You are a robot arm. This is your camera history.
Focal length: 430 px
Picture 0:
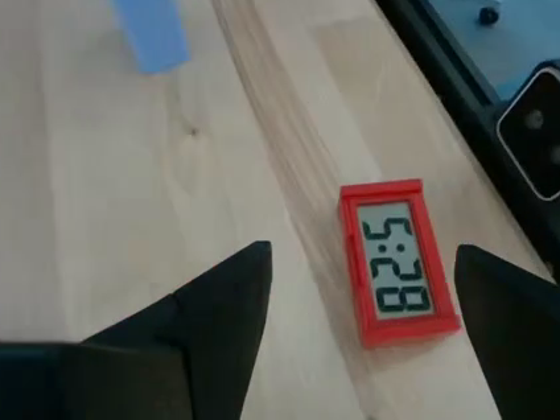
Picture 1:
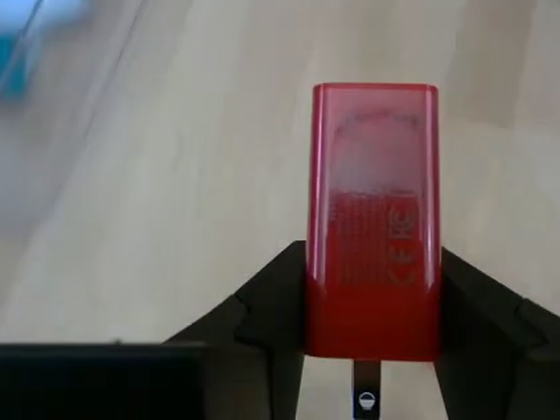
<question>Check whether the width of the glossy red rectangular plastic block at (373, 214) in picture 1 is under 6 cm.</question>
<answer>Yep</answer>
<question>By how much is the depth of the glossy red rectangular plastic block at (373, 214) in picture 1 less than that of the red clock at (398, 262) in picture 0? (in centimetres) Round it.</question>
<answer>8</answer>
